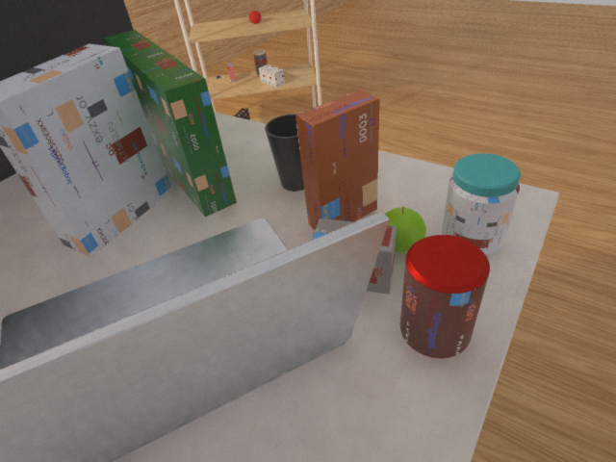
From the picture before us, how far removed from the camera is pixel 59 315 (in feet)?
1.679

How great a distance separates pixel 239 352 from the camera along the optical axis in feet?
1.096

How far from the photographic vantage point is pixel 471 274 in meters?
0.374

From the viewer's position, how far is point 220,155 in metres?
0.607

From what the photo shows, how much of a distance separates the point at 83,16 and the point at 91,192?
45.9 centimetres

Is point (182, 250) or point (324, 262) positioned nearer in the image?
point (324, 262)

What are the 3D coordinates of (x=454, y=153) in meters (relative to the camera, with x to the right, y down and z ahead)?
(0.765, -0.404, 2.231)

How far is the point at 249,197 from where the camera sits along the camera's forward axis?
26.57 inches

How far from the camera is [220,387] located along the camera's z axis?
377 millimetres

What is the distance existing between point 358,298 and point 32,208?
2.001 feet

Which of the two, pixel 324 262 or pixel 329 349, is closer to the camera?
pixel 324 262

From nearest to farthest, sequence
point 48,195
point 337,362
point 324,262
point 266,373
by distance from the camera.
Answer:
point 324,262 < point 266,373 < point 337,362 < point 48,195

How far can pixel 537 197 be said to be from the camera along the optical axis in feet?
2.010

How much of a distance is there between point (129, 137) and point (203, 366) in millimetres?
408

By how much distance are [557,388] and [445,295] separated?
1155 mm

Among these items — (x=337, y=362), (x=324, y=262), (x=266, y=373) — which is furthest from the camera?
(x=337, y=362)

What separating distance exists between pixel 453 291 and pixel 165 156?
528 millimetres

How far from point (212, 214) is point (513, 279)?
1.390 ft

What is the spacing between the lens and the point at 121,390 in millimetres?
285

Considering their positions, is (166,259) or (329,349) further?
(166,259)

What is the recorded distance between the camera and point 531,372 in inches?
51.27

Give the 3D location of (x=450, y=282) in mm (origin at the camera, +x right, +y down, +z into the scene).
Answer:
(123, 44, 370)

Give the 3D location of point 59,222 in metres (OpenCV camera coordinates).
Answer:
(-0.336, -0.011, 0.579)
